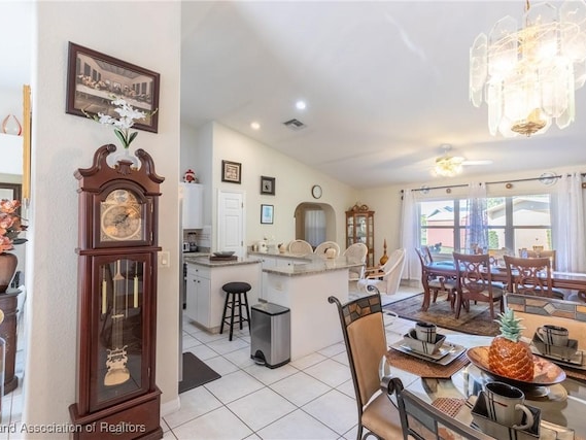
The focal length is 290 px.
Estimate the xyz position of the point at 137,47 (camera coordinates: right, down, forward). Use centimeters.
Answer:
(-110, -122, 207)

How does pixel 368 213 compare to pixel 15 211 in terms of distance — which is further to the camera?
pixel 368 213

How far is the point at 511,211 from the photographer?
5.71 m

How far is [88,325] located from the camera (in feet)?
5.36

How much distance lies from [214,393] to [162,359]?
585 mm

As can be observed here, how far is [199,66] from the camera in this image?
358cm

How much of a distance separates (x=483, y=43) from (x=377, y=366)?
7.97 ft

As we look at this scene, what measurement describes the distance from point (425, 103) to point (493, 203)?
3.43 metres

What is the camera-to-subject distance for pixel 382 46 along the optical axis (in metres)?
2.87

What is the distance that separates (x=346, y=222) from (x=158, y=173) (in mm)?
5886

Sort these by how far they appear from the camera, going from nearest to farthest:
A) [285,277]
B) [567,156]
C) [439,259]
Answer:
[285,277]
[567,156]
[439,259]

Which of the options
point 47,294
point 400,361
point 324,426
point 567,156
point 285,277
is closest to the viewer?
point 400,361

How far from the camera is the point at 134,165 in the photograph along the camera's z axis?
181 cm

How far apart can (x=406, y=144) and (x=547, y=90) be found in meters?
2.86

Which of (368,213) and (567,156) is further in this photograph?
(368,213)

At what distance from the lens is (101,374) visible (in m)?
1.71

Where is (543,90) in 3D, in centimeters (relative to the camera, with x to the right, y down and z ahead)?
(175, -91, 209)

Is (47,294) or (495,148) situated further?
(495,148)

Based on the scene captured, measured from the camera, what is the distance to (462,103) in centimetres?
353

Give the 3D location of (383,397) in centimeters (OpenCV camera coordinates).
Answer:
(49, 96, 161)

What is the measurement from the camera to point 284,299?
3.06 m

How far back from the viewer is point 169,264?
7.14 feet

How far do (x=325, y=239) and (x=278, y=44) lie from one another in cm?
542
